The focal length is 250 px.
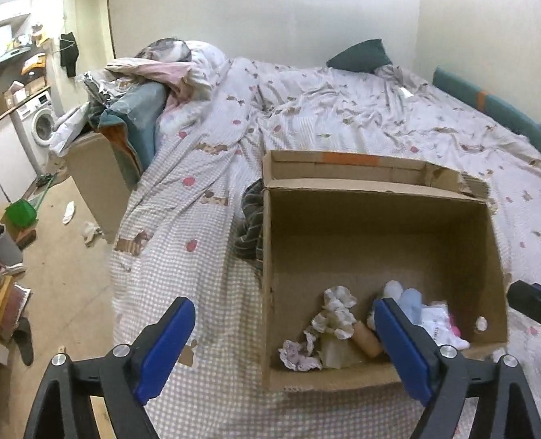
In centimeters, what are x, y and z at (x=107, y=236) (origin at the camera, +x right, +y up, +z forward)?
(-73.0, -6.8, 93.8)

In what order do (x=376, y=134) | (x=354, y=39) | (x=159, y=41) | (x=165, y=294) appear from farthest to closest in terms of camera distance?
1. (x=354, y=39)
2. (x=159, y=41)
3. (x=376, y=134)
4. (x=165, y=294)

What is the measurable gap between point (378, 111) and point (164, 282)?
94.9 cm

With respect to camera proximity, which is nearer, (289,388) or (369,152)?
(289,388)

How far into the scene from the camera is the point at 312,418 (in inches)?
7.70

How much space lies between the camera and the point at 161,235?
392mm

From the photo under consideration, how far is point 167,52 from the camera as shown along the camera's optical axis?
0.686 metres

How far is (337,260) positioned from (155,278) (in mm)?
264

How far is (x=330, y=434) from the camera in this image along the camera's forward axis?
180 millimetres

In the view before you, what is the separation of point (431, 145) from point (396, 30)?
130.0 centimetres

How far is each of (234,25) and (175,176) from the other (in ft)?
4.342

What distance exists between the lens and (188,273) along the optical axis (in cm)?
33.9

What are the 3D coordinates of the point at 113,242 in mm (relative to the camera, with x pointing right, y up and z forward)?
(-717, -95, 966)

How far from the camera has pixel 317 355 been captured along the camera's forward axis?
247 millimetres

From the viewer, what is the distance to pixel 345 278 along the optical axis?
0.300 metres

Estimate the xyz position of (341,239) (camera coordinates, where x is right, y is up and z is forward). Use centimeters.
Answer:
(9.5, -2.6, 32.2)

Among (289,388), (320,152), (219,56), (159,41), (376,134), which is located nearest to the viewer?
(289,388)

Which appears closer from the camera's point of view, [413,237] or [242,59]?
[413,237]

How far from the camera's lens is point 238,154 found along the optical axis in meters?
0.578

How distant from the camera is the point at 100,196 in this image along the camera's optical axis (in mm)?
760

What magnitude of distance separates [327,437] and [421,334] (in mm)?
212

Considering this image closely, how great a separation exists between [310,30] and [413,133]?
1.098 m

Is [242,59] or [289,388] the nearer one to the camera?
[289,388]
